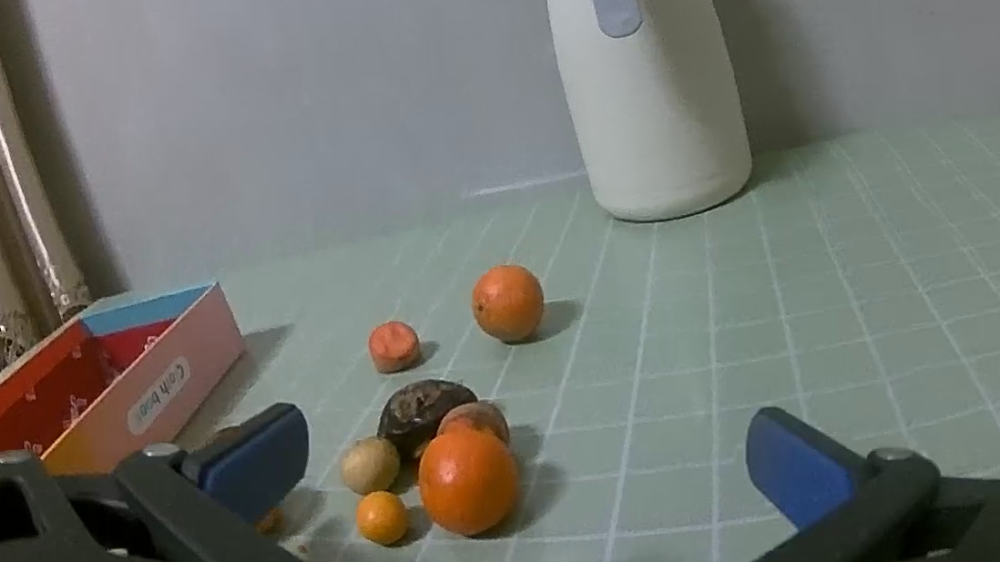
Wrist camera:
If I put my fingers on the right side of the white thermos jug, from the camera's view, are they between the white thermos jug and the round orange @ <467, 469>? No
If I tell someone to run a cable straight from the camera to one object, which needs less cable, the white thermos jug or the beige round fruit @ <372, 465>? The beige round fruit
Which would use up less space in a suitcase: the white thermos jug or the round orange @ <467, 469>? The round orange
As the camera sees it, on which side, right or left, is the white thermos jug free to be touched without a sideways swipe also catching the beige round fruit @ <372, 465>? Right
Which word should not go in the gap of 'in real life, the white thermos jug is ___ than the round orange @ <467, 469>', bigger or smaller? Smaller
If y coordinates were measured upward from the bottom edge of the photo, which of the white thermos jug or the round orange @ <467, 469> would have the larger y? The white thermos jug
